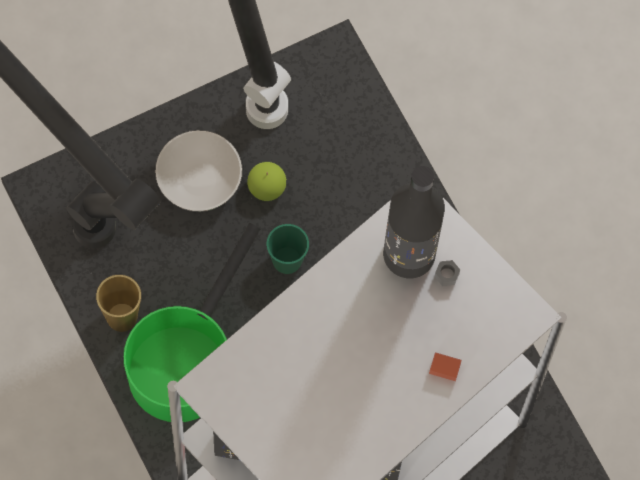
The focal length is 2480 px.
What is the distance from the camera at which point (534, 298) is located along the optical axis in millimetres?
3558

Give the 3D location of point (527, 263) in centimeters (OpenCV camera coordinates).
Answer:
(41.5, 4.7, 496.1)

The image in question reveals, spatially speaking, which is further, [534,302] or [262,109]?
[262,109]

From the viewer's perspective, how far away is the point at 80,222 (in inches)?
159.92

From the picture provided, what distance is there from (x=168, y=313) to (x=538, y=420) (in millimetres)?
630

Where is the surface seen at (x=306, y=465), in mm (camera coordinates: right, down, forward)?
(-19, 315, 3464)

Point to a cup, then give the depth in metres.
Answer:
(287,247), 4.154 metres

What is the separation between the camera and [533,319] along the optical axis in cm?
354.7

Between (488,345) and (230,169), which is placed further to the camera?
(230,169)

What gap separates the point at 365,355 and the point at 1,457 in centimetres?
146.6

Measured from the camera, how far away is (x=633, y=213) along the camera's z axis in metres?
5.004

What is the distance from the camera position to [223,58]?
5099 mm

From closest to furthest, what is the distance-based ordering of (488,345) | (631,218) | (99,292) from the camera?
(488,345) < (99,292) < (631,218)

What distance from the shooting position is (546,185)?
16.469 ft

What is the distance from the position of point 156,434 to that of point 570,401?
111.8 centimetres

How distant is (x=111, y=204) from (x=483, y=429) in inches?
28.46

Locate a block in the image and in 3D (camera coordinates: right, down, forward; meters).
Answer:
(445, 366), at (0.177, 0.178, 3.501)

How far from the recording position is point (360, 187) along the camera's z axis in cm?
419.9

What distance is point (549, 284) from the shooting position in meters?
4.946
